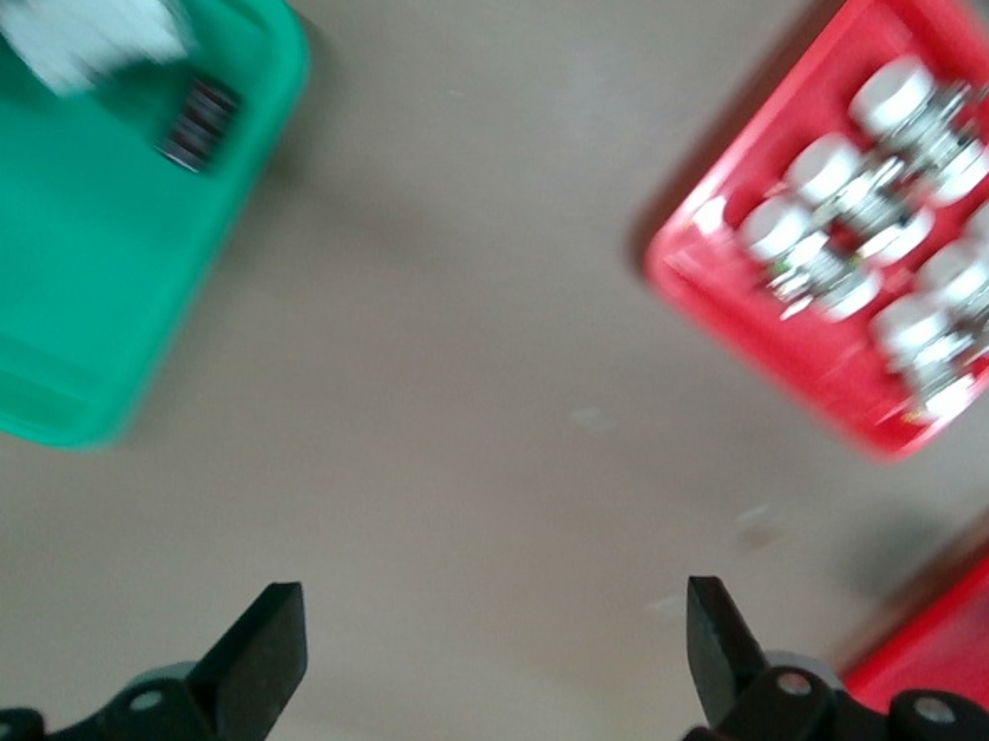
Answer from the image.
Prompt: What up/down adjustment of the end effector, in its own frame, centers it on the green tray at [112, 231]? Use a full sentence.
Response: Looking through the wrist camera, the vertical separation between the gripper's forward line and the green tray at [112, 231] is 11.3 cm up.

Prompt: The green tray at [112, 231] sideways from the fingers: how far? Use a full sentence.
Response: To be in line with the green tray at [112, 231], the fingertips should slide 26.1 cm to the left.

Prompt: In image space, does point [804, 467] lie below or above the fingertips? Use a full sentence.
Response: In the photo, point [804, 467] is above the fingertips.

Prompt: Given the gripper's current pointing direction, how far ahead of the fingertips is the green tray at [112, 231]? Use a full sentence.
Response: Along the tool axis, the green tray at [112, 231] sits beyond the tool tip by 25.3 cm.

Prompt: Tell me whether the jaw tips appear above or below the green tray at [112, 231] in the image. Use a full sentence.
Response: In the image, the jaw tips are below the green tray at [112, 231].

